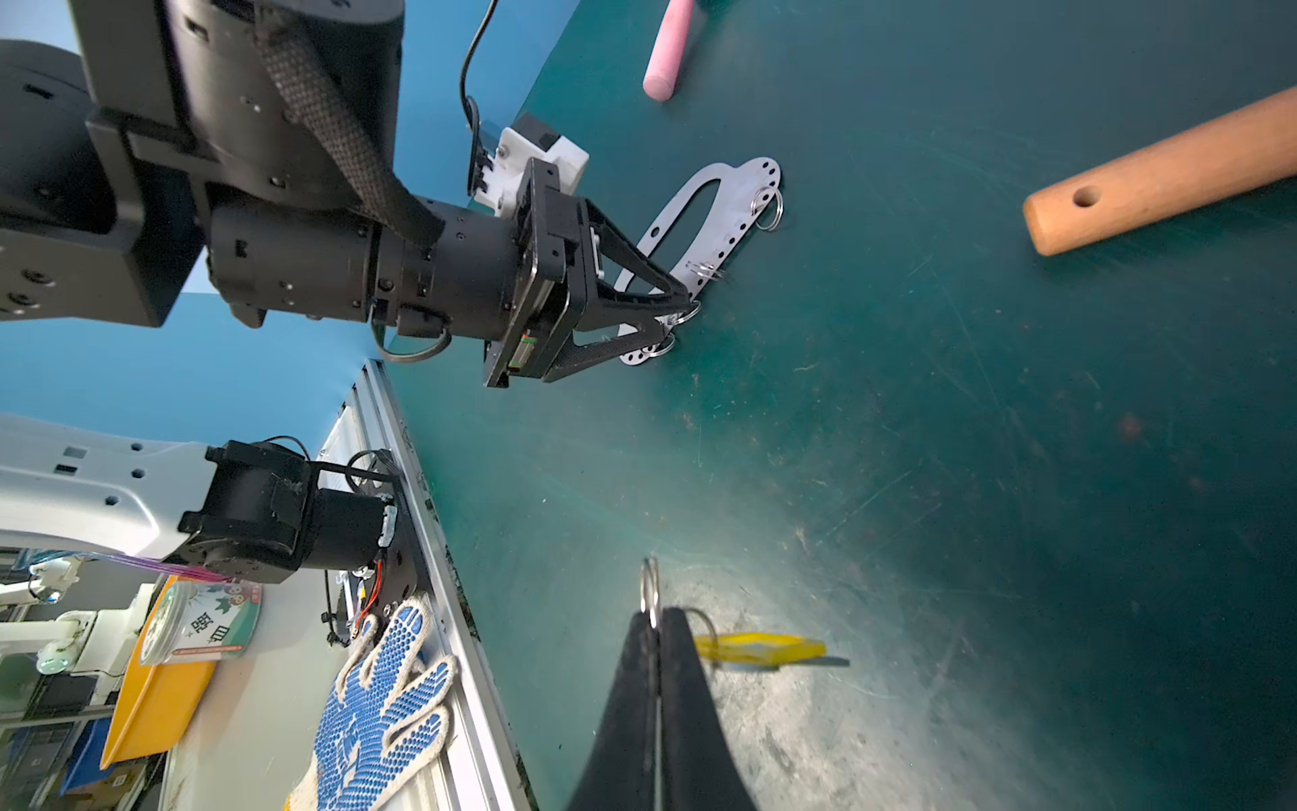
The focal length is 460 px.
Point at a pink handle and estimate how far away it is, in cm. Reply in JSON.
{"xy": [669, 48], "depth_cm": 36.6}
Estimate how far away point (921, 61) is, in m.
0.24
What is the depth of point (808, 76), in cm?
28.9
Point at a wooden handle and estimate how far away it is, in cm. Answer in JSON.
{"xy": [1087, 215], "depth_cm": 15.4}
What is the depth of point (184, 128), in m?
0.14
